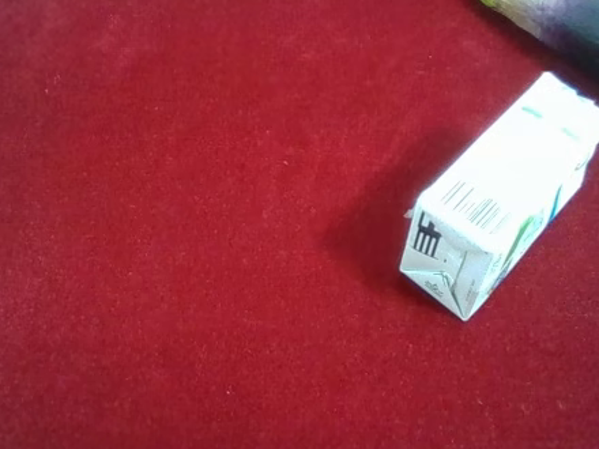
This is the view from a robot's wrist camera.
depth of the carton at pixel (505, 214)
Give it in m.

0.36

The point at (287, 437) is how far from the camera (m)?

0.36

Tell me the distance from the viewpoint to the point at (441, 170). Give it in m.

0.45

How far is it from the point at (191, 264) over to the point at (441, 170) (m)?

0.15

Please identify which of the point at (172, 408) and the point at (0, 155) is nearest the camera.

point at (172, 408)

